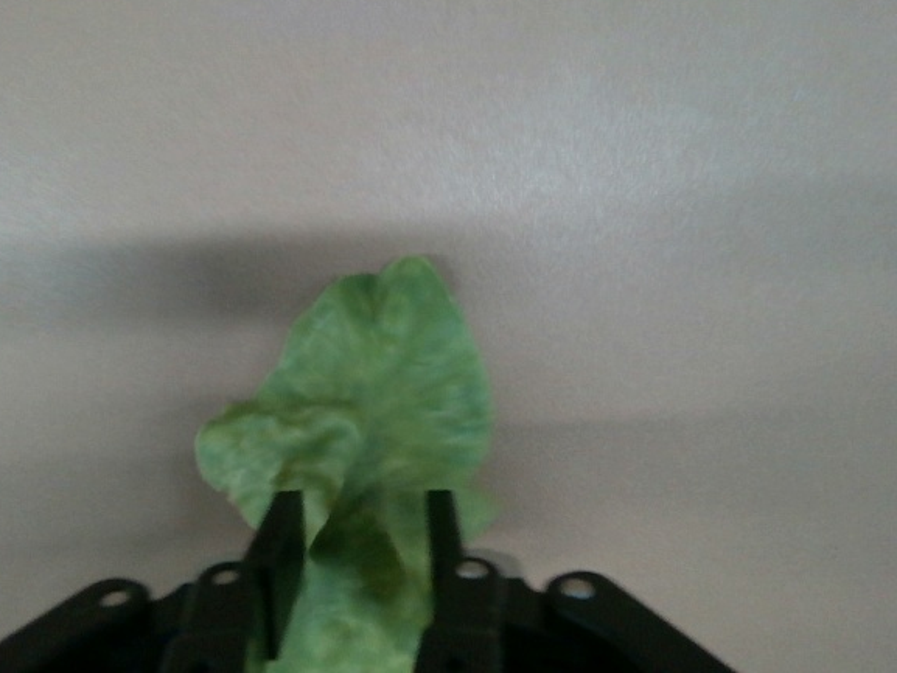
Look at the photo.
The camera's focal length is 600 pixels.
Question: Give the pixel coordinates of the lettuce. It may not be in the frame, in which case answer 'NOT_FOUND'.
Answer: (362, 434)

